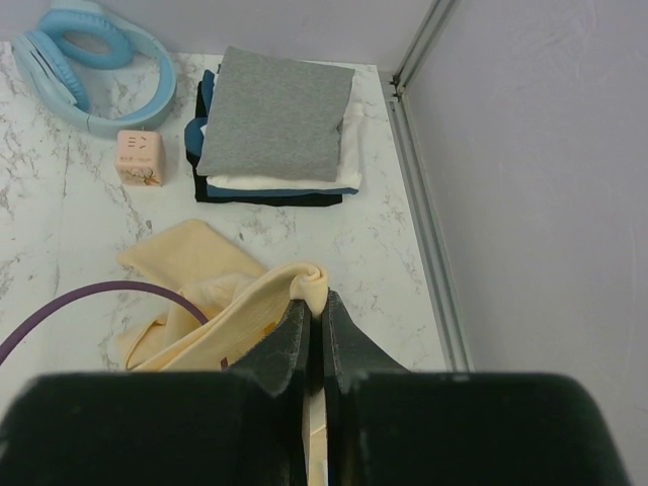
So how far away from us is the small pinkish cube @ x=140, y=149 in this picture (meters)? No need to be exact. 0.53 m
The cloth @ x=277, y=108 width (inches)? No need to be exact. 7 in
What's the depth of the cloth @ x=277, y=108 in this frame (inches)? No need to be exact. 21 in
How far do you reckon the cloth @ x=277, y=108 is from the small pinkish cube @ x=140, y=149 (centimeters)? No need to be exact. 19 cm
